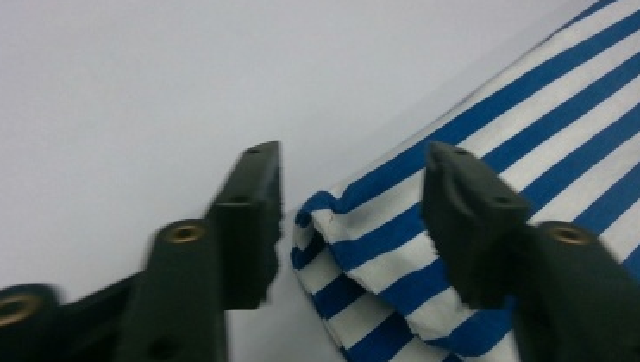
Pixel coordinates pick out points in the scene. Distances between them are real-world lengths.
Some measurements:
The direct distance between the spot at (264, 93) and the spot at (147, 280) works out to 0.116 meters.
Between the spot at (433, 235) and the spot at (140, 152), the distance is 0.111 meters.
Between the spot at (109, 31) and the spot at (43, 87), the distance is 0.040 meters.
